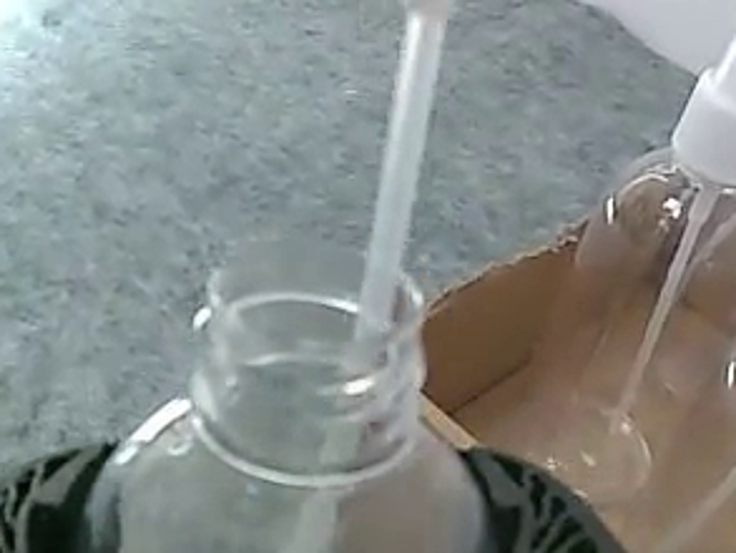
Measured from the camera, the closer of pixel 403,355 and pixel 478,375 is pixel 403,355.
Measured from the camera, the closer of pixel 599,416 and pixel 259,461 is pixel 259,461.
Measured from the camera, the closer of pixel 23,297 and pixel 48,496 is pixel 48,496.
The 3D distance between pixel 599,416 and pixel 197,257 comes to 12.6 cm.
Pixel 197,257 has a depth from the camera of 33.3 cm.
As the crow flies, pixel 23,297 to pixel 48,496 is 20.4 cm.
